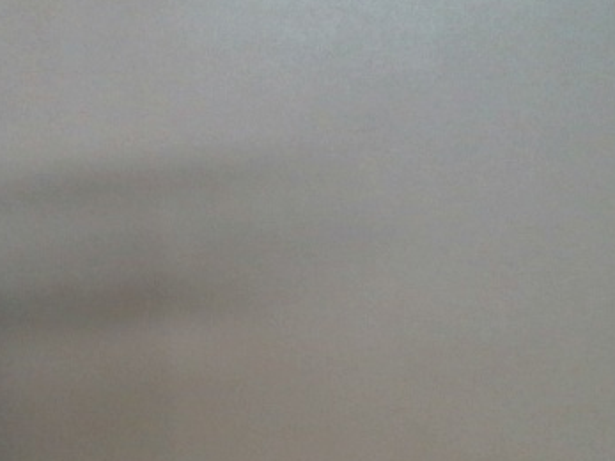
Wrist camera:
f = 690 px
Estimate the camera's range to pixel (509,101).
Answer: around 57.2 centimetres
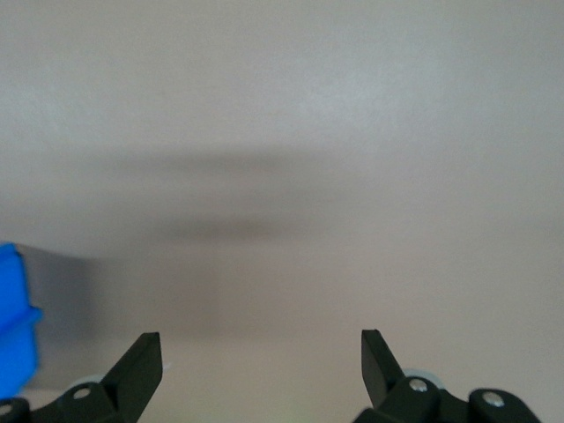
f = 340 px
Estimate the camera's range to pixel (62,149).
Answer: around 50.5 centimetres
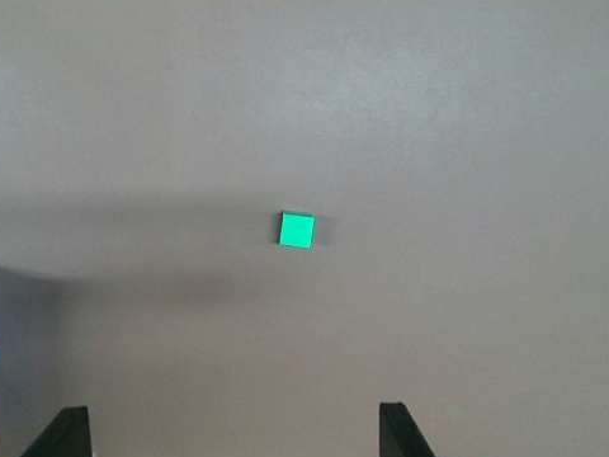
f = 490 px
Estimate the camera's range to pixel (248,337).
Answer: around 61.5 centimetres
